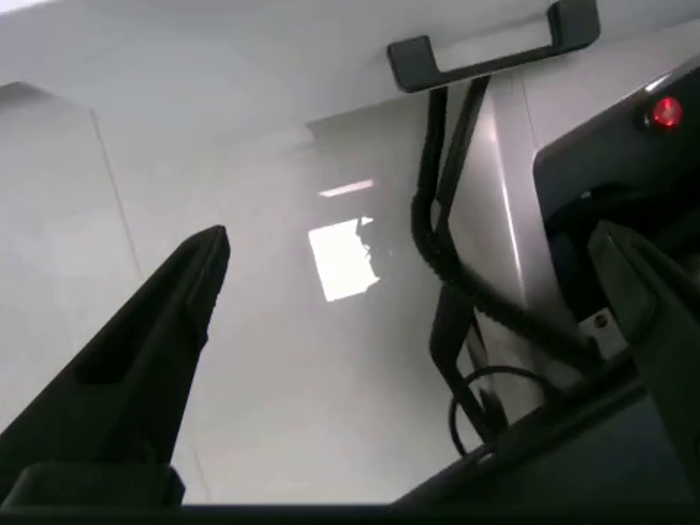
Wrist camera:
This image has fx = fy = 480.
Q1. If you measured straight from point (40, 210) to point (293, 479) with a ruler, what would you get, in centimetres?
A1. approximately 52.4 cm

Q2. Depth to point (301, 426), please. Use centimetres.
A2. approximately 70.3 cm

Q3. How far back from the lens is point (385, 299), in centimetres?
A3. approximately 66.5 cm

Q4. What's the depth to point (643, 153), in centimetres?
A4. approximately 40.6 cm

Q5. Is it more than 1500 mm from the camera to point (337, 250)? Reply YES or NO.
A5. NO

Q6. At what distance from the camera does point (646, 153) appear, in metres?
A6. approximately 0.406 m

